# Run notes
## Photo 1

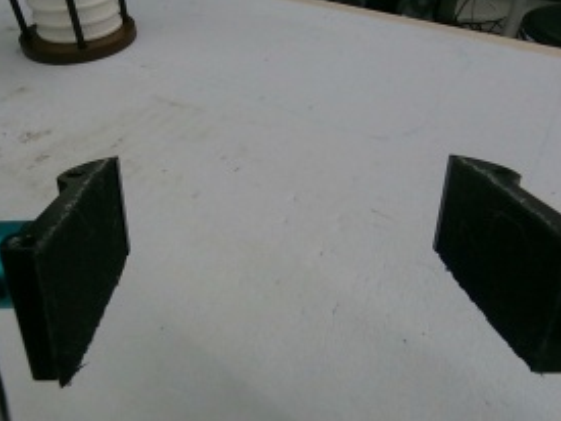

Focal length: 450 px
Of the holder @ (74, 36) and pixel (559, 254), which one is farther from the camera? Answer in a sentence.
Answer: Between the holder @ (74, 36) and pixel (559, 254), the one that lies farther from the camera is the holder @ (74, 36).
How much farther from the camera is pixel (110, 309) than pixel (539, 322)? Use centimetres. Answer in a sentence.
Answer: Pixel (110, 309) is more remote from the camera than pixel (539, 322) by 11.2 centimeters.
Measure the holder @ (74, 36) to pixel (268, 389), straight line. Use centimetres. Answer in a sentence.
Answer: The 3D distance between the holder @ (74, 36) and pixel (268, 389) comes to 34.8 centimeters.
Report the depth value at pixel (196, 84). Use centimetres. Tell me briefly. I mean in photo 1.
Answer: The depth at pixel (196, 84) is 34.8 centimeters.
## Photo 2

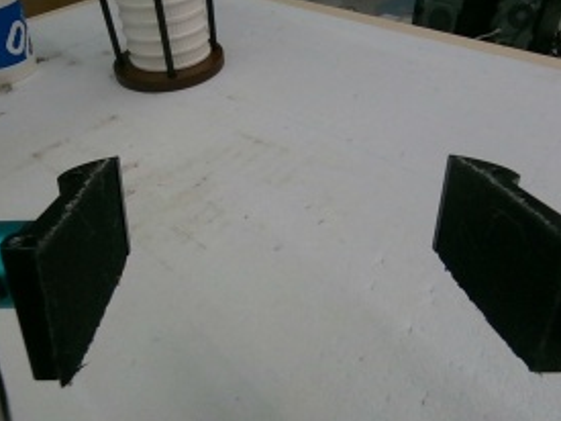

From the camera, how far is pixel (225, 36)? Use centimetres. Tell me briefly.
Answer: In camera coordinates, pixel (225, 36) has a depth of 48.6 centimeters.
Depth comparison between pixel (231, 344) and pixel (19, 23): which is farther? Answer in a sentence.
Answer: Ranking pixel (231, 344) and pixel (19, 23) by depth, the farther comes out as pixel (19, 23).
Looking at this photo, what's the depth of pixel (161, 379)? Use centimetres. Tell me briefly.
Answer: The depth at pixel (161, 379) is 19.0 centimeters.
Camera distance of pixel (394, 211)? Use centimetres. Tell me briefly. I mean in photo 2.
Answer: The range from the camera to pixel (394, 211) is 26.6 centimeters.
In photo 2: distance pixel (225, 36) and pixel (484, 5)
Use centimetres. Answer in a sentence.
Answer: In the real scene, pixel (225, 36) and pixel (484, 5) are separated by 143.1 centimeters, point to point.
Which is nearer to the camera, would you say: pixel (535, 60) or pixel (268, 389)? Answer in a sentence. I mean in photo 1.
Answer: Of pixel (535, 60) and pixel (268, 389), nearest the camera position is pixel (268, 389).
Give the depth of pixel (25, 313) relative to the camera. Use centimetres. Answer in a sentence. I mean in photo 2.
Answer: Relative to the camera, pixel (25, 313) sits at a depth of 7.0 centimeters.
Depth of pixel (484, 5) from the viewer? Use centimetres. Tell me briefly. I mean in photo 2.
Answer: The range from the camera to pixel (484, 5) is 158.0 centimeters.
